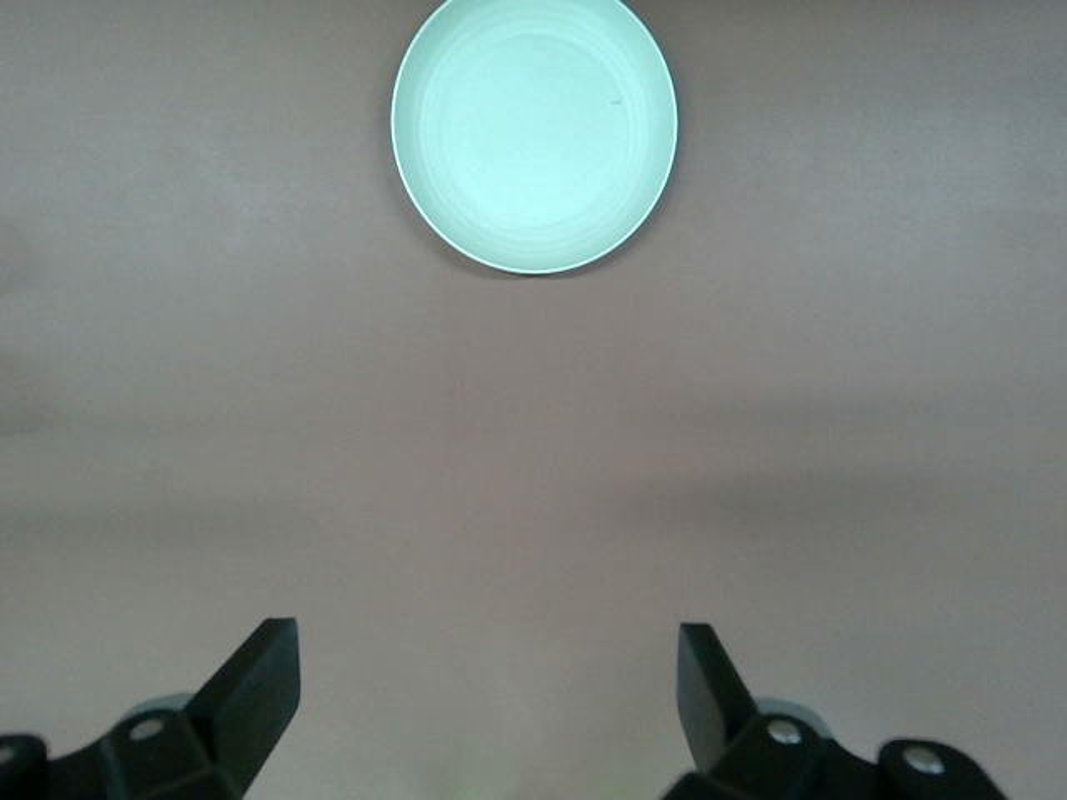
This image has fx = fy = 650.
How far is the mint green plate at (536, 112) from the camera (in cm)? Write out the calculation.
True span ≈ 22.6 cm
Opposite edges: (392, 136), (676, 136)
Span in pixels = 676 − 392 = 284 px
Distance from the camera = focal length × true span ÷ span in pixels = 650 × 22.6 ÷ 284 = 51.7 cm
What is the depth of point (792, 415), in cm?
58.4
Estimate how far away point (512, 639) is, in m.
0.624
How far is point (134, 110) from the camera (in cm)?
51.9
